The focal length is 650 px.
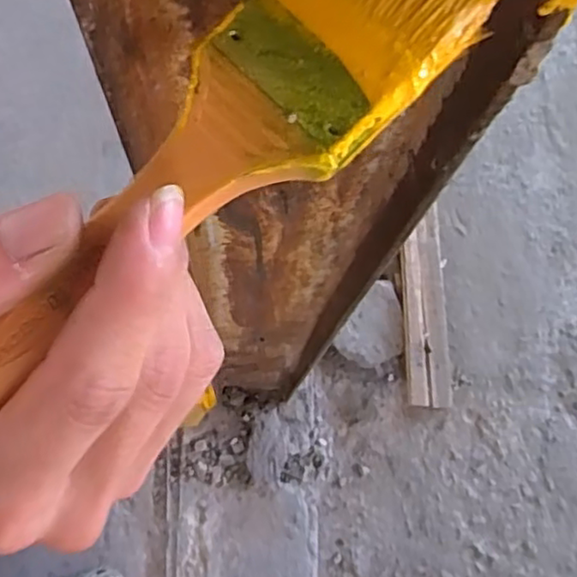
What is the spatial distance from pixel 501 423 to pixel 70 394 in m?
1.17

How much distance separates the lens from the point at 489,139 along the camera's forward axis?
1374 mm

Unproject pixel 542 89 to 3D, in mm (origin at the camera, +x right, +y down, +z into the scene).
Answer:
(518, -408, 1398)

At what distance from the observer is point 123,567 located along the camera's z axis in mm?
1077

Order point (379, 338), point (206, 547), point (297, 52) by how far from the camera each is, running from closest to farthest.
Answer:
point (297, 52) < point (206, 547) < point (379, 338)

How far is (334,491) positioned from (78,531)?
1.04 meters

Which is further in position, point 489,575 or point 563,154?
point 563,154

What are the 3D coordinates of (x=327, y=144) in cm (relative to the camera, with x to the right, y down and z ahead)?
(0.9, -3.2, 15.0)

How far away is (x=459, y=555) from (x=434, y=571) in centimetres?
5.2

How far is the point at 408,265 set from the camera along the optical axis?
1238 millimetres

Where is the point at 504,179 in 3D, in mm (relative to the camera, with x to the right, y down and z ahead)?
(427, -216, 1344)

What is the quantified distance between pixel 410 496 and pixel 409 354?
0.818ft

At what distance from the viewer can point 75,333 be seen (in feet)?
0.44

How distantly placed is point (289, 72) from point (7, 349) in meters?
0.09

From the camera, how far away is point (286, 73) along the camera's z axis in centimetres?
15.3

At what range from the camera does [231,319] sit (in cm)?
62.4

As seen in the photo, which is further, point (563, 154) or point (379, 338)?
point (563, 154)

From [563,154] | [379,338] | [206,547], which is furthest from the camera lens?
[563,154]

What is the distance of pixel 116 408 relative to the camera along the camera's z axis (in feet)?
0.47

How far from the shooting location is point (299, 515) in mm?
1114

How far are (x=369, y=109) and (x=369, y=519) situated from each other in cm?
110.0

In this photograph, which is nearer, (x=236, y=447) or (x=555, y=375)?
(x=236, y=447)

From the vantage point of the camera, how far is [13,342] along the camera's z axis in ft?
0.48
